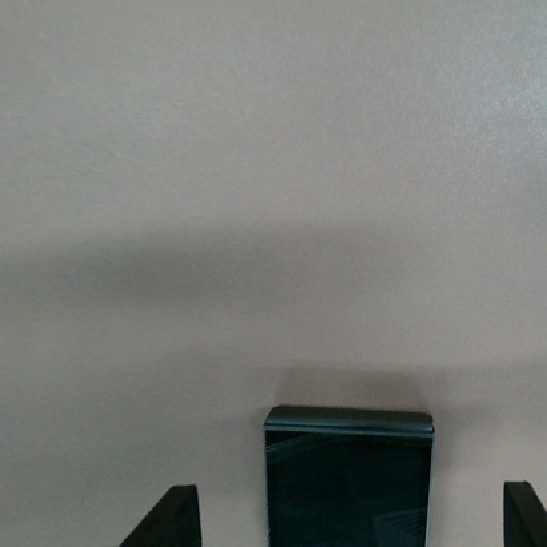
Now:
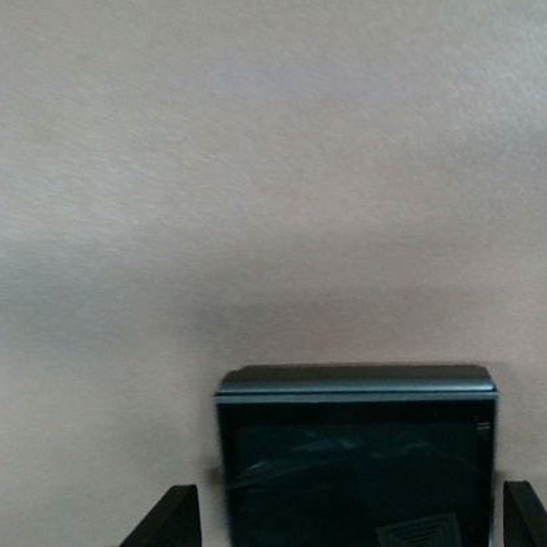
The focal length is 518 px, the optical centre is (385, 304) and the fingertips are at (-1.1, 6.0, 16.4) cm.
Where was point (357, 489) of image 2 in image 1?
[347, 485]
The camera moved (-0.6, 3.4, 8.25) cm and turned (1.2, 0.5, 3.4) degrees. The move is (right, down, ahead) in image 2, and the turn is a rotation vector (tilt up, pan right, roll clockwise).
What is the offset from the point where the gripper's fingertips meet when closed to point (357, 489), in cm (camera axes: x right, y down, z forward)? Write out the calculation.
Match in image 1: (347, 485)
Lens distortion: small, but the shift is too small to rely on once the turn is undone
Depth by eye: about 13.3 cm
Right of the camera = (x - centre x) * depth / focal length = (357 - 385) * 13.3 / 518 = -0.7 cm
Down from the camera = (y - centre y) * depth / focal length = (489 - 304) * 13.3 / 518 = 4.8 cm
From the fingertips = (right, down, depth) - fingertips = (-0.7, 4.8, 13.3) - (-1.1, 6.0, 16.4) = (0.4, -1.2, -3.1) cm
Would the fingertips close on that exact spot? maybe
